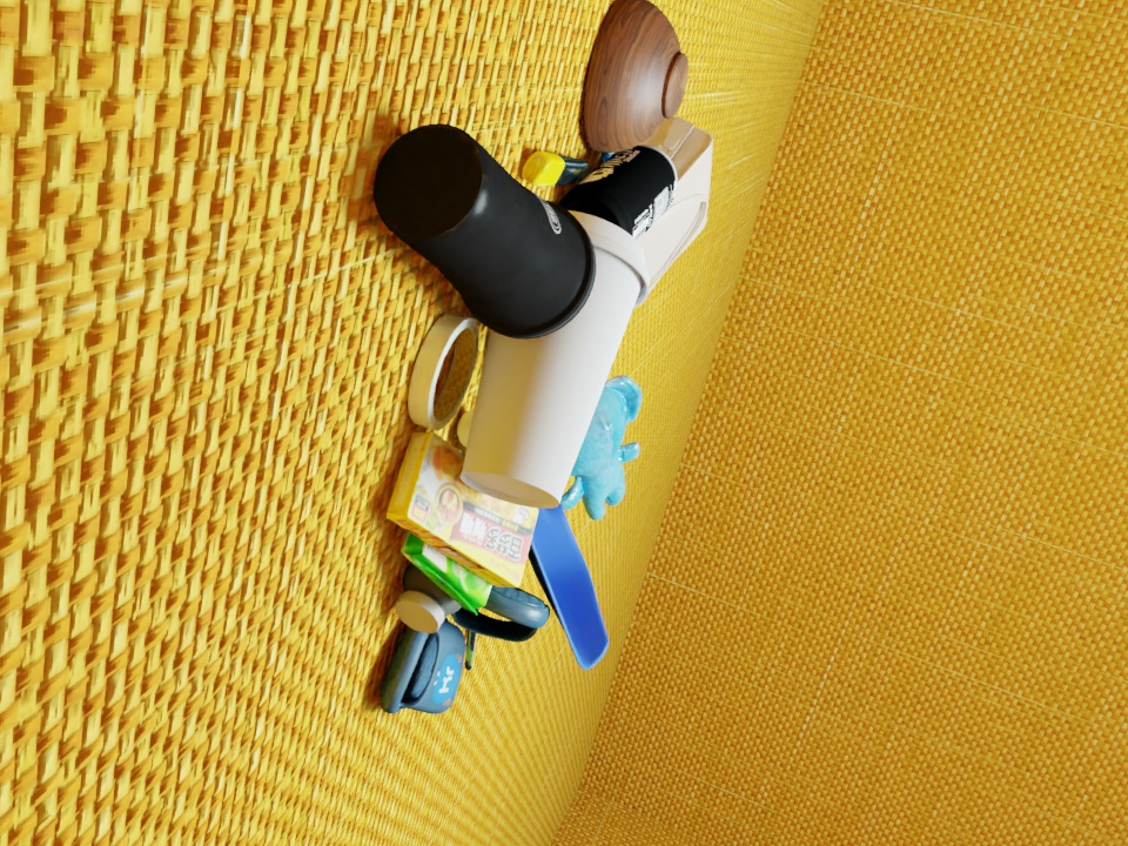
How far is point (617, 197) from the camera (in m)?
1.026
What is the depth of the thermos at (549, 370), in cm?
87.7
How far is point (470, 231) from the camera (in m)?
0.679
